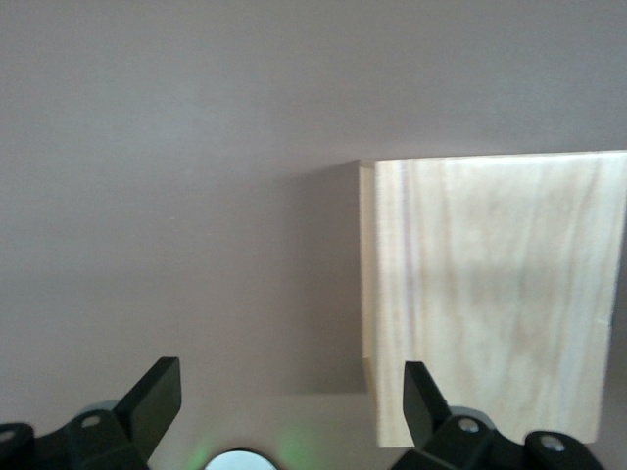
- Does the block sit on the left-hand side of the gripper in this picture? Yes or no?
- No.
